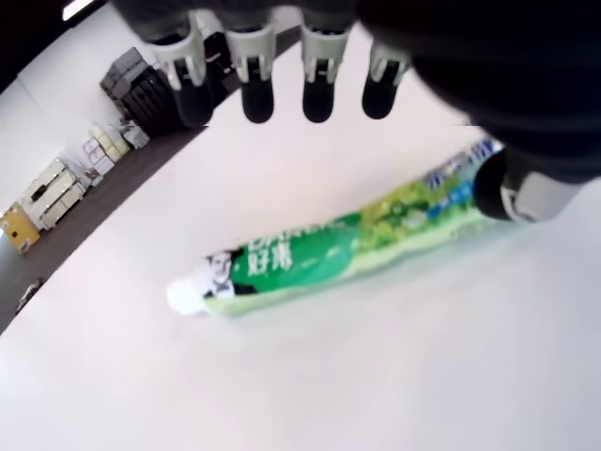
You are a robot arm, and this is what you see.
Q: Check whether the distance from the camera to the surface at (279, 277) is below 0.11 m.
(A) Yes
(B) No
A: (B)
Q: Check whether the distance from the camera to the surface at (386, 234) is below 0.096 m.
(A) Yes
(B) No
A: (B)
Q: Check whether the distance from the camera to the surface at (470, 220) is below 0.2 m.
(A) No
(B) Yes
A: (B)
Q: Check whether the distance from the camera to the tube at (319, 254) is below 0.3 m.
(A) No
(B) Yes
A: (B)
